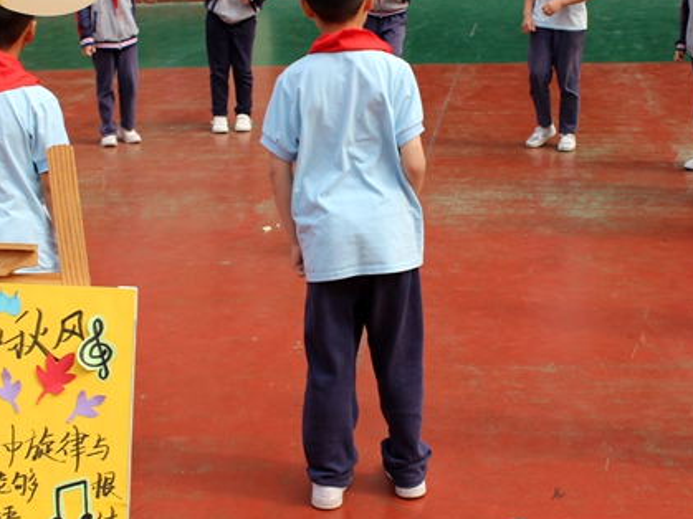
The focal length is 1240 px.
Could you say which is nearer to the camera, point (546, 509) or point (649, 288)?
point (546, 509)

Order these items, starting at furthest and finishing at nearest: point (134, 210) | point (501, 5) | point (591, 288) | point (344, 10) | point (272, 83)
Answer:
1. point (501, 5)
2. point (272, 83)
3. point (134, 210)
4. point (591, 288)
5. point (344, 10)

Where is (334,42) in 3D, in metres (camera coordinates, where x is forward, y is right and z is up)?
(3.19, -0.03, 0.56)

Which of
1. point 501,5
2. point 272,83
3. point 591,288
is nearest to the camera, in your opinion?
point 591,288

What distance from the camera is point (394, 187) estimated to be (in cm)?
326

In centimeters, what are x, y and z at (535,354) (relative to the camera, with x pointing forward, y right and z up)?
(457, 69, -35)

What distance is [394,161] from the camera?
10.7 ft

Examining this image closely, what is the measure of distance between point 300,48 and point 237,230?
6741mm

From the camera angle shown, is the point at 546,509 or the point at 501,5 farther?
the point at 501,5

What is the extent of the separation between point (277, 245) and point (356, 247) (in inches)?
112

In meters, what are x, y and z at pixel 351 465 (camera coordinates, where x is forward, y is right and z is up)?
(3.48, 0.01, -0.57)

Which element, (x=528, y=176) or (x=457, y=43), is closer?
(x=528, y=176)

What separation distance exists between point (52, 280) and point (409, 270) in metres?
1.06

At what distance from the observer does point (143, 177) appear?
295 inches

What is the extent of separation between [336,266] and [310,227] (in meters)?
0.13

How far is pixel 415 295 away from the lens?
336 centimetres

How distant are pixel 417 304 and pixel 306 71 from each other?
0.69 metres

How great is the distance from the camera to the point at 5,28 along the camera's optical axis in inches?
127

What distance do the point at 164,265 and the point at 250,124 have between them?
324cm

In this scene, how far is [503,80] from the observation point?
1059 cm

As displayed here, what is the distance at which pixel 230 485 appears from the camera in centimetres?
362

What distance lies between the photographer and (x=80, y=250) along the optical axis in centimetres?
255

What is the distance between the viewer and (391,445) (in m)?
3.53
